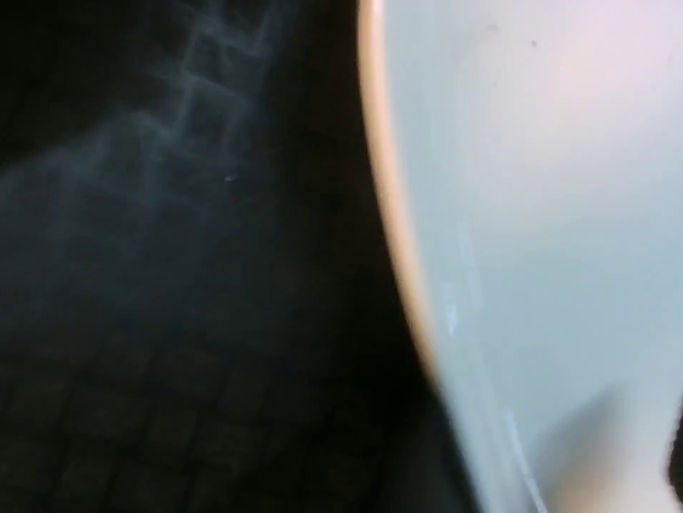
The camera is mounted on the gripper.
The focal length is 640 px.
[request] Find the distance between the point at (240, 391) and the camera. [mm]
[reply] I'd estimate 106 millimeters.
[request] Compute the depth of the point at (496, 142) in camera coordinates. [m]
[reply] Approximately 0.120 meters.
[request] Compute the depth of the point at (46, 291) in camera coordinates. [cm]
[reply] Looks like 9.4 centimeters.
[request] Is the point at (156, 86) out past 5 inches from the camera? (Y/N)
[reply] N
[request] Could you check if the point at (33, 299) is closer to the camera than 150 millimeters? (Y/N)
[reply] Y
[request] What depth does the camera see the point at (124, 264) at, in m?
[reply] Roughly 0.098 meters.
